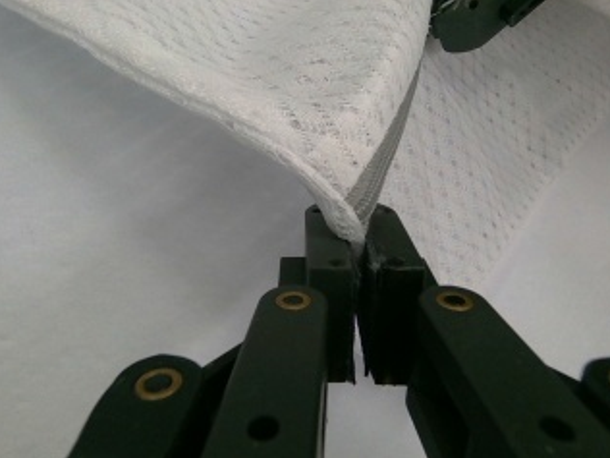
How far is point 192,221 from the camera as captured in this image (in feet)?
0.38

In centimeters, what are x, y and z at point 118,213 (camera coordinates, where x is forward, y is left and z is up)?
(11.0, 4.9, 0.4)

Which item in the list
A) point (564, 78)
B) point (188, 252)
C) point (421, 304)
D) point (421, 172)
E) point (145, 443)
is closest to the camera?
point (145, 443)

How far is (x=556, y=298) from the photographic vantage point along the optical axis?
15.7 centimetres

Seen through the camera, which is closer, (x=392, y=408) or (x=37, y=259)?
(x=37, y=259)

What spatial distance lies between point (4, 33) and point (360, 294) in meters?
0.12

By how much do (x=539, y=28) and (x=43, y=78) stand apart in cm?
21.0

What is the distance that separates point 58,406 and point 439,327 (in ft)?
0.28

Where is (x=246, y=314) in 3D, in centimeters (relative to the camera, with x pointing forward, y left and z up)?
(11.5, 1.6, -2.3)

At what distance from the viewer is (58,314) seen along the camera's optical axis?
3.90 inches

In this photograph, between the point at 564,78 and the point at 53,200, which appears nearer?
the point at 53,200

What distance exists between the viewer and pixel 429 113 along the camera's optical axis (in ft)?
0.53

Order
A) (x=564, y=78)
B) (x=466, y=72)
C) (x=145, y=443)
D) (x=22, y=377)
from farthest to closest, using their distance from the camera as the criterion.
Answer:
1. (x=564, y=78)
2. (x=466, y=72)
3. (x=22, y=377)
4. (x=145, y=443)

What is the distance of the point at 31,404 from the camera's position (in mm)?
92

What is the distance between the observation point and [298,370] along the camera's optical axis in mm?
57

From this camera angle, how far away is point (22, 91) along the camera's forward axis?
0.359ft

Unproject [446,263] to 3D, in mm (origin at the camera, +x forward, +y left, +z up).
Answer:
(139, -47, -12)

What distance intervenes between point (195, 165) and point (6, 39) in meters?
0.06

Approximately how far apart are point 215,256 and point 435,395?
0.07 m

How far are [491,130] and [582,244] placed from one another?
6.0 centimetres

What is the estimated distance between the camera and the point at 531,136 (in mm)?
178

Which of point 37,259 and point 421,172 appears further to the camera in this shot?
point 421,172

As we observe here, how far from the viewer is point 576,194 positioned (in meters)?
0.18
